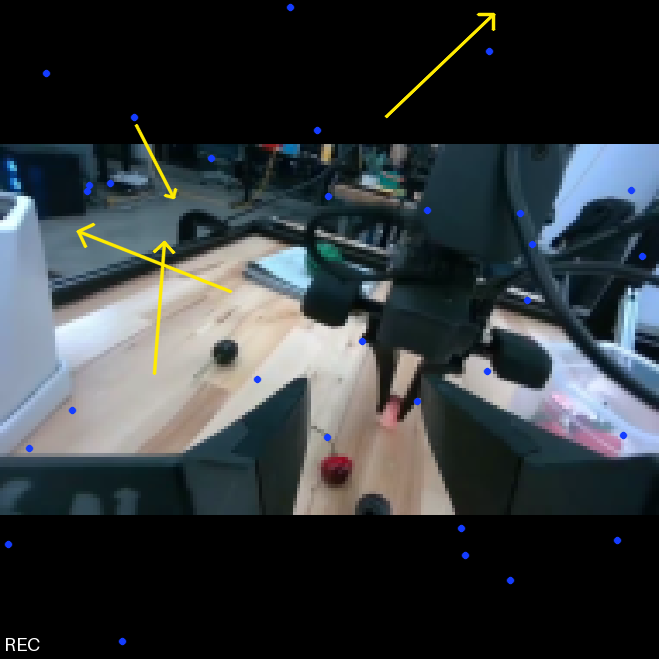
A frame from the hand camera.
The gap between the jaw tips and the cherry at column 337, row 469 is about 153 millimetres.
